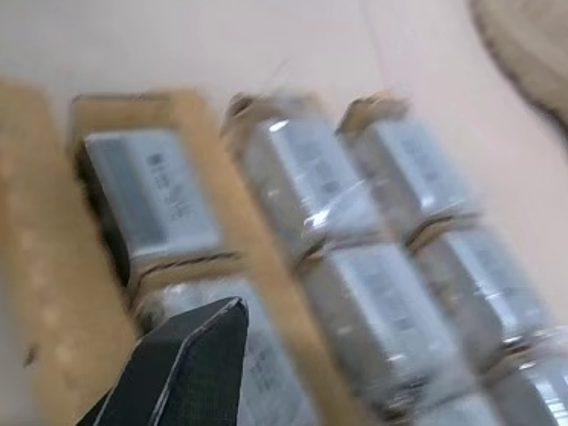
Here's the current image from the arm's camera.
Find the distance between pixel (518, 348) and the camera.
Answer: 172 millimetres
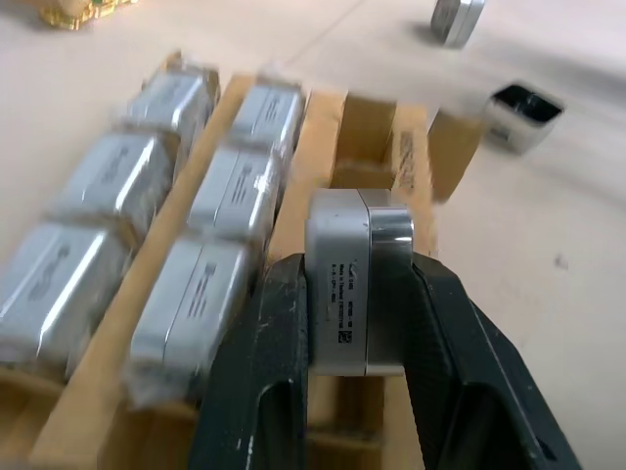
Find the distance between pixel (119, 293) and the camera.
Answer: 119 millimetres
